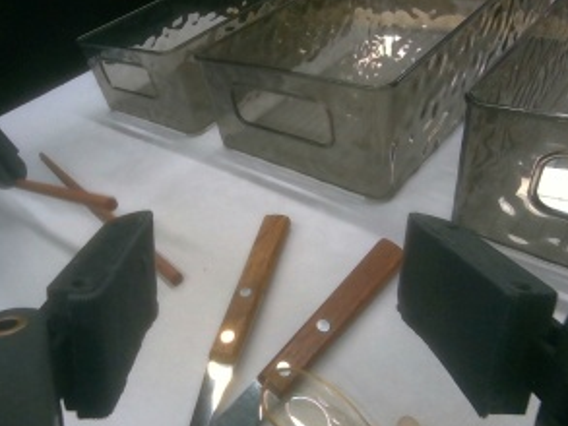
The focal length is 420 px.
What's the depth of the surface at (251,394) in this frame?
(1) 9.2 centimetres (2) 2.5 centimetres (3) 4.8 centimetres (4) 17.5 centimetres
Answer: 4
How far away does the surface at (206,204) sit from the point where this was shot?
(1) 15.2 centimetres (2) 29.0 centimetres
Answer: 2
Say how far the surface at (109,171) is from the surface at (251,394).
(1) 57.6 centimetres (2) 88.5 centimetres (3) 24.4 centimetres (4) 37.5 centimetres
Answer: 3
Camera distance of the surface at (454,395)?
(1) 120.4 centimetres (2) 63.2 centimetres (3) 17.4 centimetres (4) 33.2 centimetres
Answer: 3
Quick one: depth of the surface at (82,320)?
(1) 6.3 centimetres (2) 11.3 centimetres
Answer: 1
What's the distance from my viewpoint to the surface at (408,413)?
(1) 8.0 centimetres (2) 17.1 centimetres
Answer: 2
Estimate, in the real 3D scene, the distance from the surface at (408,413) to the surface at (454,395).
(1) 2.0 centimetres (2) 0.9 centimetres
Answer: 1
Find the distance between the surface at (237,188) and the camera.
(1) 56.4 centimetres (2) 29.8 centimetres
Answer: 2
